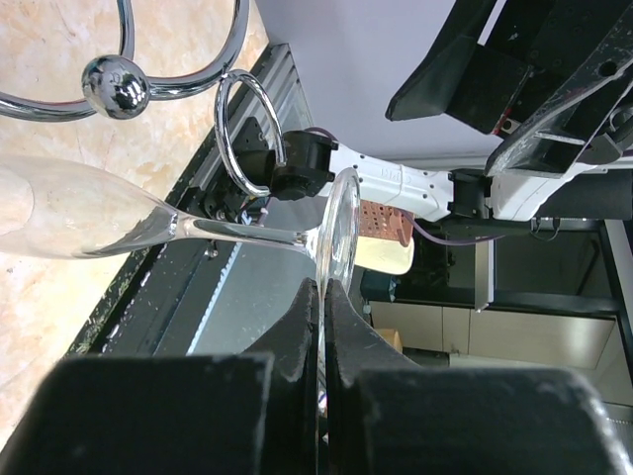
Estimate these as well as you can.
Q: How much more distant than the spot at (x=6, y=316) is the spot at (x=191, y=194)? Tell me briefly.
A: With the spot at (x=6, y=316) set to zero depth, the spot at (x=191, y=194) sits at 7.9 in.
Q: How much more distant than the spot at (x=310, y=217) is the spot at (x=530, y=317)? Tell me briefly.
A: With the spot at (x=310, y=217) set to zero depth, the spot at (x=530, y=317) sits at 123.0 in.
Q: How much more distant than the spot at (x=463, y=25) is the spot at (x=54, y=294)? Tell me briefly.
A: With the spot at (x=463, y=25) set to zero depth, the spot at (x=54, y=294) sits at 3.7 in.
